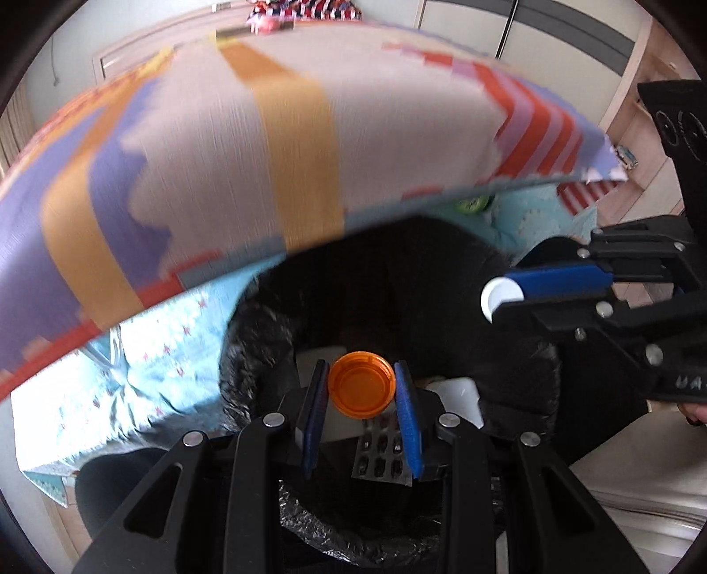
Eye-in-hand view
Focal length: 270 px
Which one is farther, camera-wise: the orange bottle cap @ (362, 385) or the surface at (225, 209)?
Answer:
orange bottle cap @ (362, 385)
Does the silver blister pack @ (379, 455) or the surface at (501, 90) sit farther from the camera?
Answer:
silver blister pack @ (379, 455)
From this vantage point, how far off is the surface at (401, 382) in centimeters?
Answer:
10.3
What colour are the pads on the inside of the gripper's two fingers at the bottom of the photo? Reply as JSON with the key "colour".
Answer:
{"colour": "blue"}
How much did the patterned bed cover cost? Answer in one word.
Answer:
Unknown
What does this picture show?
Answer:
A gripper holds an orange bottle cap over an open black trash bag with a few items in it, beside a bed with a colourful cover.
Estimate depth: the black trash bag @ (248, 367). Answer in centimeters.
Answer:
12.5
